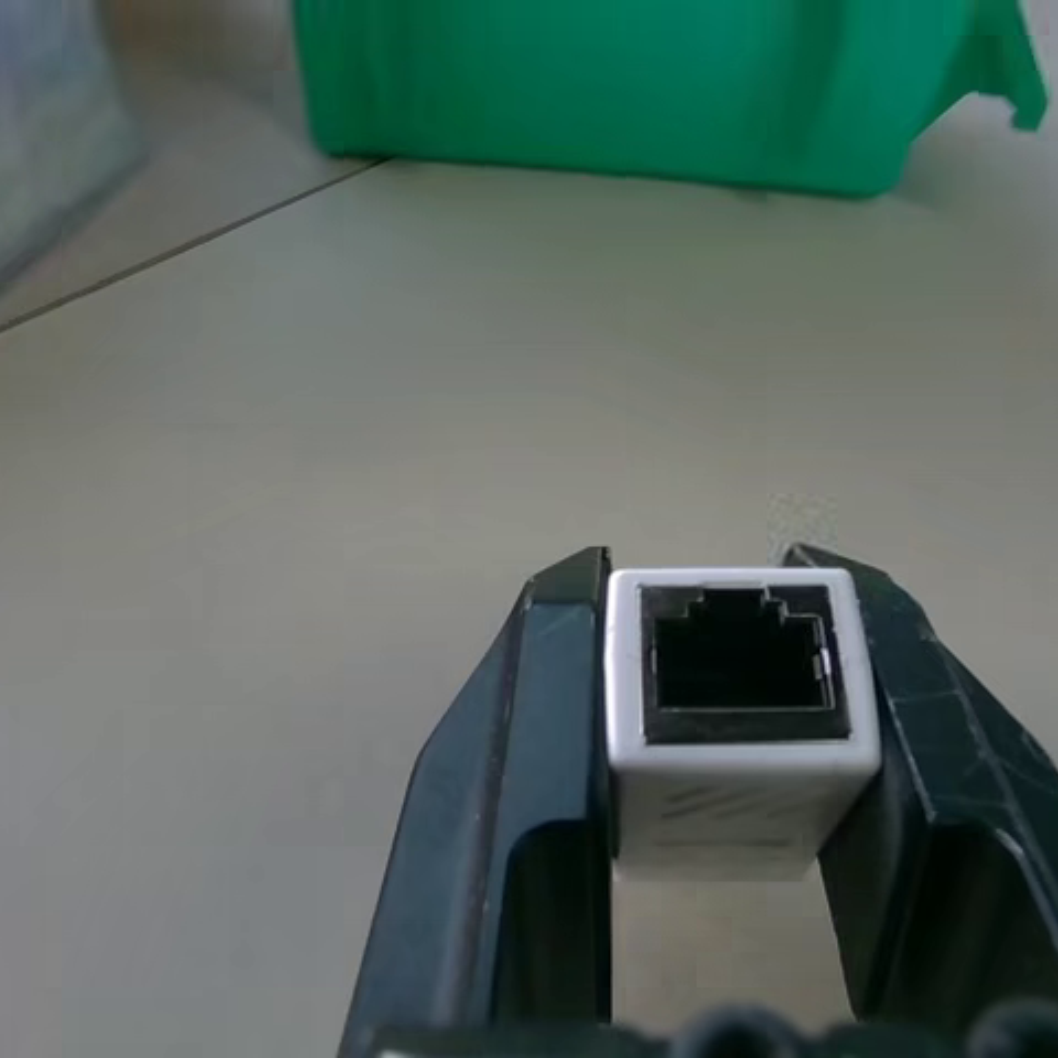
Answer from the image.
A grasp on the tiny white cube-shaped plastic coupler at (741, 693) requires a jaw opening of about 0.8 in.
